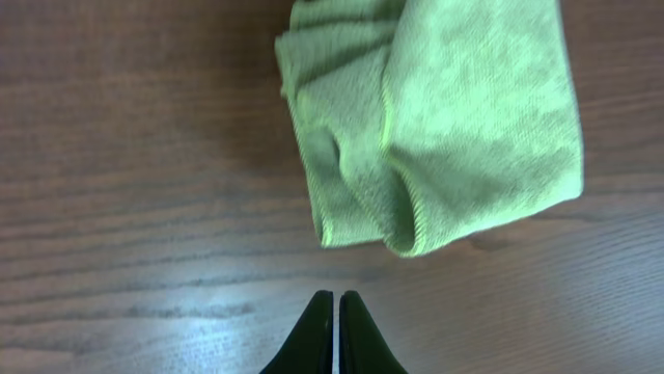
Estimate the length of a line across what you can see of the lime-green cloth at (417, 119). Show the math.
Actual size ~ 15.7 cm
Edges: (297, 137), (573, 96)
Apparent size = sqrt((573 - 297)**2 + (137 - 96)**2) = 279 px
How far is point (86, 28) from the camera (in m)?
0.166
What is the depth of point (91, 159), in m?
0.172
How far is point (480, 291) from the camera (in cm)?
22.9
